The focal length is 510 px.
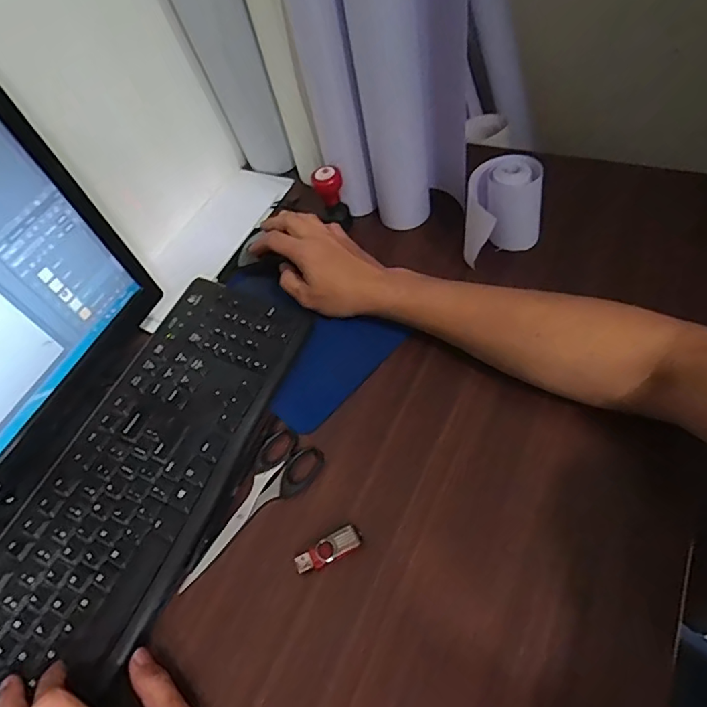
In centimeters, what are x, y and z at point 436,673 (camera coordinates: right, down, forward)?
(5.7, 22.1, 35.5)

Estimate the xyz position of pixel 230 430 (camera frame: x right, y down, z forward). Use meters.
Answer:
(-0.112, 0.070, 0.467)

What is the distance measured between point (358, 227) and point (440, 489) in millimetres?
345

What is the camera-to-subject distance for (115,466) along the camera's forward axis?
0.455 m

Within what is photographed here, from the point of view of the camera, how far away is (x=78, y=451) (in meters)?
0.465

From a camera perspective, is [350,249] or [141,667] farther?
[350,249]

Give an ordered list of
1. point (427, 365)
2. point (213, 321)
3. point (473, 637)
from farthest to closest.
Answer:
point (213, 321)
point (427, 365)
point (473, 637)

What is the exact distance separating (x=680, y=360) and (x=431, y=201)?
34.6 cm

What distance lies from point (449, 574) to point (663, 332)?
0.237m

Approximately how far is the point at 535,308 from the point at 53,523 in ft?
1.462

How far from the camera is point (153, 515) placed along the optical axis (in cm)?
43.0

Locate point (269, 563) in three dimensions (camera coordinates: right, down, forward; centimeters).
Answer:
(-6.7, 16.8, 41.0)

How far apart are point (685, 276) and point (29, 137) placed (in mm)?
628

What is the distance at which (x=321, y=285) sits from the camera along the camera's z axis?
50.9 centimetres

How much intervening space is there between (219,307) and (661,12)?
62.2cm

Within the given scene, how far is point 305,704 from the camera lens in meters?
0.358

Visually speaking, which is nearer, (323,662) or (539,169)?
(323,662)

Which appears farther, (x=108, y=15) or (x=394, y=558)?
(x=108, y=15)

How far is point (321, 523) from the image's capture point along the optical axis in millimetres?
421

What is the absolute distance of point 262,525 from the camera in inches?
16.88

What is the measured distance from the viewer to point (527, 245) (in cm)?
55.9

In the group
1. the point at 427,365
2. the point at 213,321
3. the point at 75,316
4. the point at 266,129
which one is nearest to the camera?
the point at 75,316

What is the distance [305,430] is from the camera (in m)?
0.475
